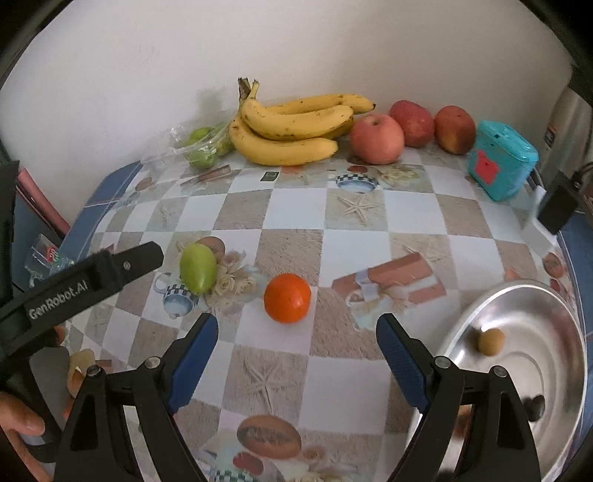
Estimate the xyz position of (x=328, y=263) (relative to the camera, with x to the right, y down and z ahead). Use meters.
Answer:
(0.031, 0.007, 0.210)

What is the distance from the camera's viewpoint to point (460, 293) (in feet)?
0.542

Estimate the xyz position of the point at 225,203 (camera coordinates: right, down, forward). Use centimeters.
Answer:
(-9.2, -6.8, 28.1)

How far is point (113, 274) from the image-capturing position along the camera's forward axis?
0.072 meters

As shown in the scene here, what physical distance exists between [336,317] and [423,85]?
0.394m

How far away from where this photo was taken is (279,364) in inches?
6.67

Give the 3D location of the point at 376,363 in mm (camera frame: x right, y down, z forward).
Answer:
(63, 84, 155)

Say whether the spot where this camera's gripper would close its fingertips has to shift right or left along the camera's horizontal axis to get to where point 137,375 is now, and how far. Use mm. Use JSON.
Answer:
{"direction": "left", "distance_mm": 58}

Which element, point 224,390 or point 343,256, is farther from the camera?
point 343,256

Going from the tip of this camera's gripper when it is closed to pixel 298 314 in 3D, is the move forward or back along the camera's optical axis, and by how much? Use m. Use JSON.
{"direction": "forward", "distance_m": 0.037}

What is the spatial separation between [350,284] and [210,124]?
0.406 m

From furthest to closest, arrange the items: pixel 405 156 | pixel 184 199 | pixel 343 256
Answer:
pixel 184 199, pixel 405 156, pixel 343 256

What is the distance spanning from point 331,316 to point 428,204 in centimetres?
16.9

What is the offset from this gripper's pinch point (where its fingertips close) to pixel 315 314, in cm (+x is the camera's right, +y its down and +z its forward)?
(1.6, 1.3, 5.8)

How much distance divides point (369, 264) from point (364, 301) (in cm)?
3.6

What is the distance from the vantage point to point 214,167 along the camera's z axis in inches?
13.42

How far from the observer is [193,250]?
206mm

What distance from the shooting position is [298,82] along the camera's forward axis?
1.015 ft

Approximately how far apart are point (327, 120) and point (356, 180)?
0.290 ft

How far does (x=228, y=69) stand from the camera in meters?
0.296

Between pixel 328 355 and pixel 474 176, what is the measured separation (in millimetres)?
298

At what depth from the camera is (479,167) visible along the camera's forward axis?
0.211 meters

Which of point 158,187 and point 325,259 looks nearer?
point 325,259

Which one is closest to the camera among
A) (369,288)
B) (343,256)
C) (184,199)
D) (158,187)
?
(369,288)

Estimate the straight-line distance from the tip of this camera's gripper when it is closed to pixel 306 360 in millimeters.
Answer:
62

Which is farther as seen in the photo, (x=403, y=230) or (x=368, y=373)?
(x=403, y=230)

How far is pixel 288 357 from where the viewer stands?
0.563 ft
